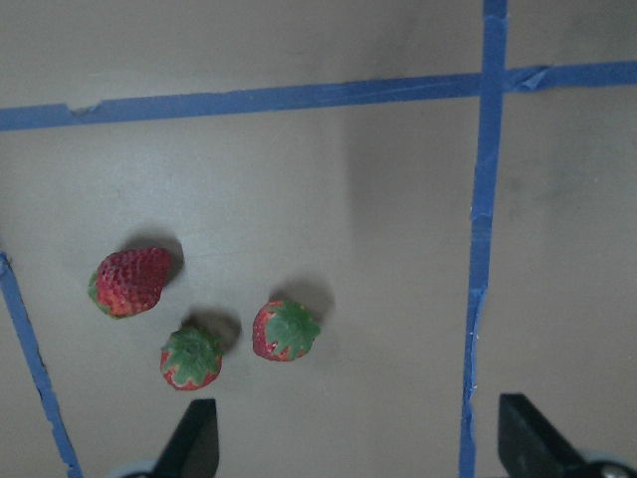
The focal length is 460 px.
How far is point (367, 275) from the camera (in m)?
0.234
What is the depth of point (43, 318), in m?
0.246
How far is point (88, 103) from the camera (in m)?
0.205
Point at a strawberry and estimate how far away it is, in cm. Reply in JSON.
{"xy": [286, 331], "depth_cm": 21.5}
